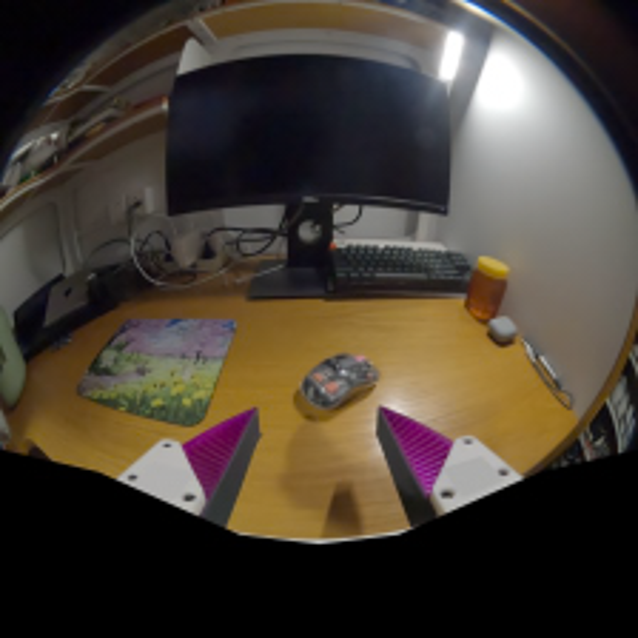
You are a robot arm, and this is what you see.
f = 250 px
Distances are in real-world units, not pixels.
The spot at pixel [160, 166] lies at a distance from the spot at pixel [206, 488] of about 31.6 inches.
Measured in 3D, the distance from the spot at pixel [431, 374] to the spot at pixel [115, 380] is 18.3 inches.
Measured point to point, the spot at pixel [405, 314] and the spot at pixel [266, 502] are 15.0 inches apart.
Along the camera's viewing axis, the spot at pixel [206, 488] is 2.7 inches out.
